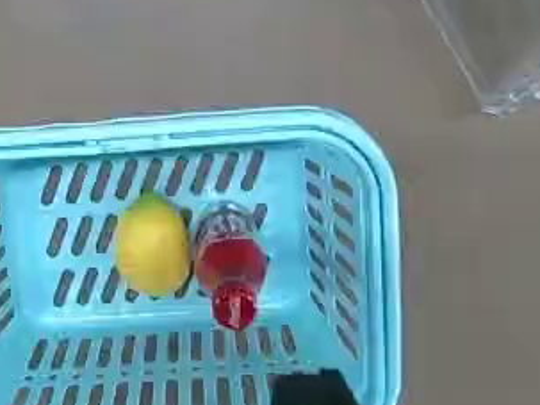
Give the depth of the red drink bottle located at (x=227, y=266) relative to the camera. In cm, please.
46.3 centimeters
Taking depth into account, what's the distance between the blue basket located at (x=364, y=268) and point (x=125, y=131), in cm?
17.7 centimeters
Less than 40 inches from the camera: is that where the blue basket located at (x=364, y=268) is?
yes
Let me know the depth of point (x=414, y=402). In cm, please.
66.7 centimeters
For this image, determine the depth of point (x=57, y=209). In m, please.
0.589 meters
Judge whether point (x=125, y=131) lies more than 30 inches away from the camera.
no
